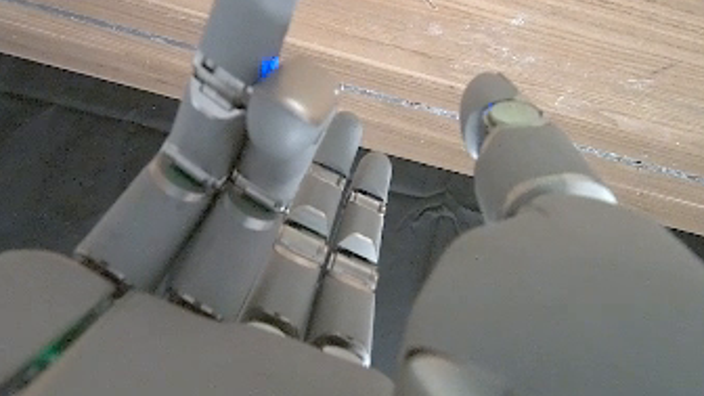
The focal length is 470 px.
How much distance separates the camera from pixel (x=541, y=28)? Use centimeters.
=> 30.1 centimeters
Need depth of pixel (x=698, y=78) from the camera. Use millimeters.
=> 324 millimeters
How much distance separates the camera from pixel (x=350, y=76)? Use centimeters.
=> 44.8 centimeters
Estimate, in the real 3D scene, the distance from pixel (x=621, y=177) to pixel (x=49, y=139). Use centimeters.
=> 78.4 centimeters
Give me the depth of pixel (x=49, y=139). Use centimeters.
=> 67.7 centimeters
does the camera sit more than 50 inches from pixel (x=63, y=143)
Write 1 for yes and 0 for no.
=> 0
